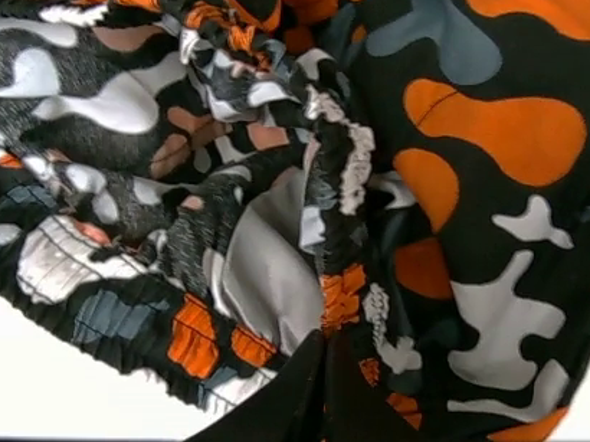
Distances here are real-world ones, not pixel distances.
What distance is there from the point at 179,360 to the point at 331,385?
3.23 inches

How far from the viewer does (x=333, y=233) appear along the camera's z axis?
15.0cm

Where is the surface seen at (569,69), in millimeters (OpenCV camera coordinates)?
(88, -48, 176)

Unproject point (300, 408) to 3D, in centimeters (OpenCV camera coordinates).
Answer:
(0.1, 3.1, 8.9)

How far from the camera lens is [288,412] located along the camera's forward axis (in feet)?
0.285

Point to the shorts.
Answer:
(465, 140)

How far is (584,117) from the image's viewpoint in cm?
17.2

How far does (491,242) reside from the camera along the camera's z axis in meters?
0.174

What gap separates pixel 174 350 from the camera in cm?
17.0

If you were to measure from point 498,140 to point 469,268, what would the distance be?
4.2cm

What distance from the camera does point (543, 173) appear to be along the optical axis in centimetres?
17.3

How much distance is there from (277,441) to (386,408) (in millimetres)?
23

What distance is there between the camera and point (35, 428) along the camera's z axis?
0.320 meters

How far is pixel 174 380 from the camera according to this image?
17.0 cm
